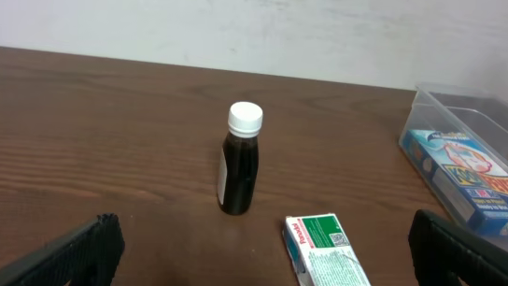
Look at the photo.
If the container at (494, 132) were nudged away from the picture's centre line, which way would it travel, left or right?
Right
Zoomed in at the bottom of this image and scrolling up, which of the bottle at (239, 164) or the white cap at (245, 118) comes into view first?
The bottle
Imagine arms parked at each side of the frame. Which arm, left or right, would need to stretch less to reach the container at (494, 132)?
Right
